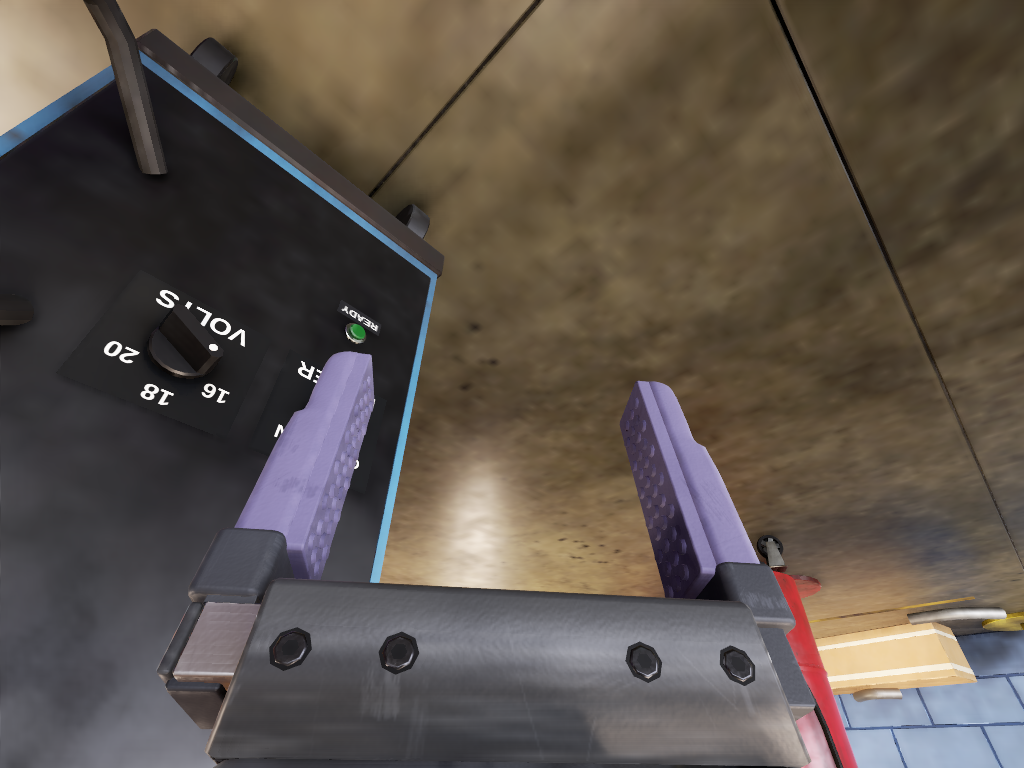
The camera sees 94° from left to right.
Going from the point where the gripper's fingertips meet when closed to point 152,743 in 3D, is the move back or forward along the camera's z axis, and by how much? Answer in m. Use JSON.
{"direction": "forward", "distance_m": 0.109}

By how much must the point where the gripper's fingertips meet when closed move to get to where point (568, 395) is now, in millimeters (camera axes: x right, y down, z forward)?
(129, 24, 942)

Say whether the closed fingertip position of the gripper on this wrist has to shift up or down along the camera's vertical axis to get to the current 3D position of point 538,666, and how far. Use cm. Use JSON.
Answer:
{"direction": "down", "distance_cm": 3.4}

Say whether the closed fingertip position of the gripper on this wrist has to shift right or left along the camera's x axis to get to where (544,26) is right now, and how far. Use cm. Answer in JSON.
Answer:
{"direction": "right", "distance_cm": 3.9}

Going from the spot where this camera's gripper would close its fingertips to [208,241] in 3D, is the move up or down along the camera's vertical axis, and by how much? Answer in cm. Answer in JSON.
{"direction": "up", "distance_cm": 11.6}

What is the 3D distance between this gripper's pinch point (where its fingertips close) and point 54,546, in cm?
27.0

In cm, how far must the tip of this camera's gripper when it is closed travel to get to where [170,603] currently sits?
26.3

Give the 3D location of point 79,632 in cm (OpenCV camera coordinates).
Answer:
(-21.4, 12.3, 23.8)

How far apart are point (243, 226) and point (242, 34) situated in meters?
0.32

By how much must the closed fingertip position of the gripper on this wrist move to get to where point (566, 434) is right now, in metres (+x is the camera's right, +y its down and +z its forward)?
(0.138, 0.124, 1.064)

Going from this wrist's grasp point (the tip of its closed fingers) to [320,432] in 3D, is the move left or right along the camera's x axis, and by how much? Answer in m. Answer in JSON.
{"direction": "left", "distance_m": 0.037}

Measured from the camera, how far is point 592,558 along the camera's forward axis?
73.51 inches

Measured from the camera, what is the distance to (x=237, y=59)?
21.91 inches

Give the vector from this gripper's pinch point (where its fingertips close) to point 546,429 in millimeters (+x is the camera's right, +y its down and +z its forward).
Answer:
(87, 110, 1049)

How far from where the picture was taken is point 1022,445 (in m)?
1.19

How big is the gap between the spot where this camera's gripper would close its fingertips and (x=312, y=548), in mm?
63

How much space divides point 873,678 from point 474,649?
3.49m

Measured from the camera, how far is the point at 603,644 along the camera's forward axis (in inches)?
2.50

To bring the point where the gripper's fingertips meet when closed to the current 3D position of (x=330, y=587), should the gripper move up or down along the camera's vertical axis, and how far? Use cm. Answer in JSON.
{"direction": "down", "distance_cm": 2.6}

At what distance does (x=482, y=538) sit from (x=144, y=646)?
154.1cm
